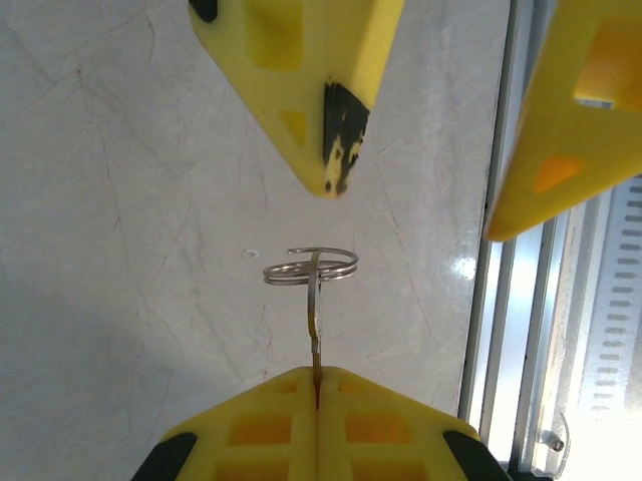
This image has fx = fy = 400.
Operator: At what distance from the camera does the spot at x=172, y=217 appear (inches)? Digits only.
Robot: 10.5
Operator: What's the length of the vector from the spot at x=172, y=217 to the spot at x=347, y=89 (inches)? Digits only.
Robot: 8.9
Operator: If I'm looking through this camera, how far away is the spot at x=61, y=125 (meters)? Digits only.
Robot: 0.252
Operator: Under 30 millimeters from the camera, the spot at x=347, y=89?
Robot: Nope.
